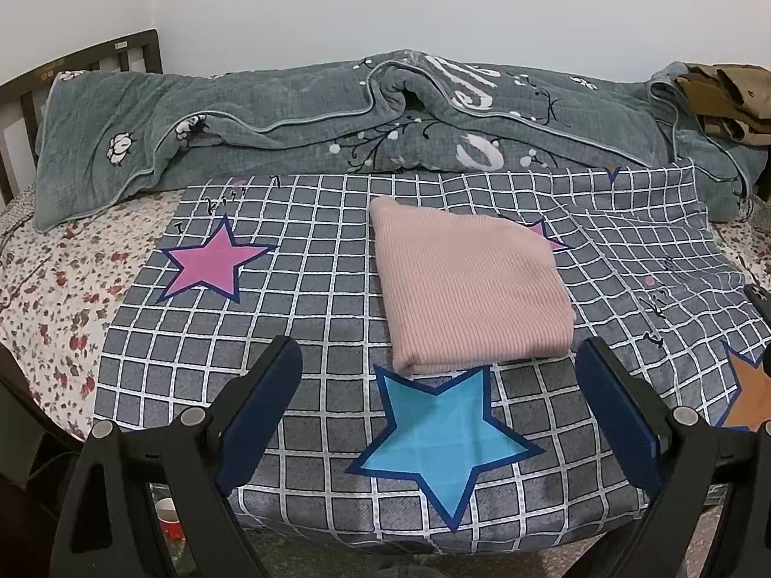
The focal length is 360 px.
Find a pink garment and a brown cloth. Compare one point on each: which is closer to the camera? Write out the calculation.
Pink garment: at (472, 289), depth ≈ 37.0 cm
Brown cloth: at (728, 107), depth ≈ 56.6 cm
Depths: 37.0 < 56.6
Answer: pink garment
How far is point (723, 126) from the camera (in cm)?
59.1
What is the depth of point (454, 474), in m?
0.28
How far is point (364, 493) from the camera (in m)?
0.26
